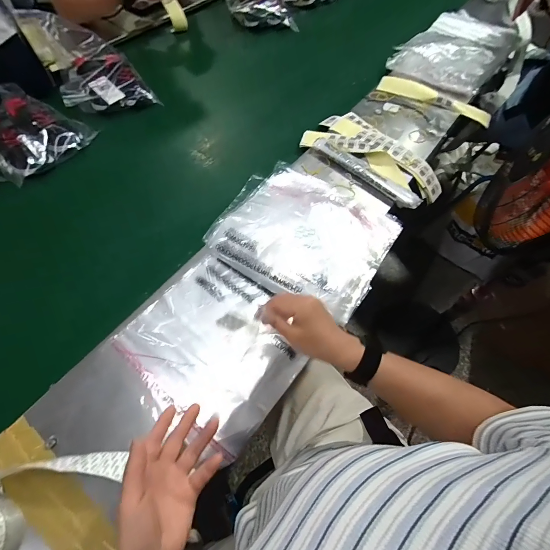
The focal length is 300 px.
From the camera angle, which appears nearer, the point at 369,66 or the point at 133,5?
the point at 369,66

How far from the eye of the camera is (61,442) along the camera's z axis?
40.8cm

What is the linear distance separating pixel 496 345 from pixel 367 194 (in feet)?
3.365

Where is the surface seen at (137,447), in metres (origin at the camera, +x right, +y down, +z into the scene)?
(-0.136, 0.170, 0.295)

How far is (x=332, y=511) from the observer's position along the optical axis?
0.189 m

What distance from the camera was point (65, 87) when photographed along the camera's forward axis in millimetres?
748

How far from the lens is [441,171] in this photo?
5.248ft

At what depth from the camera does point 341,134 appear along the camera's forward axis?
2.415 feet

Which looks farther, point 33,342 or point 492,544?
point 33,342

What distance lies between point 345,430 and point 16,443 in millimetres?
467

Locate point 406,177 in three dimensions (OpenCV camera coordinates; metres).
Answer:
(0.296, -0.218, 0.672)

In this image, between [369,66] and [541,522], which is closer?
[541,522]

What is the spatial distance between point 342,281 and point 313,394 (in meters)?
0.227

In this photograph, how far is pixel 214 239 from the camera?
0.539 metres

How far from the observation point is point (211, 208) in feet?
2.079

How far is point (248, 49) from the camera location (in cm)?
99.2

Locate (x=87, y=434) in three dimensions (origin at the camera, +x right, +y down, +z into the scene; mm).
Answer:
(-258, 220, 412)

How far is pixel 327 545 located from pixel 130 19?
1467mm

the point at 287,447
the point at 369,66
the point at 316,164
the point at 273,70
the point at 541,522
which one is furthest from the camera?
the point at 273,70

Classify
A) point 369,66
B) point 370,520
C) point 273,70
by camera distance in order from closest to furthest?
1. point 370,520
2. point 369,66
3. point 273,70

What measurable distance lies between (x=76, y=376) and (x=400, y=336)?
48.63 inches

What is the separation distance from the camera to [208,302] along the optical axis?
50.7 cm

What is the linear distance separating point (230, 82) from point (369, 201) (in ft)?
2.112
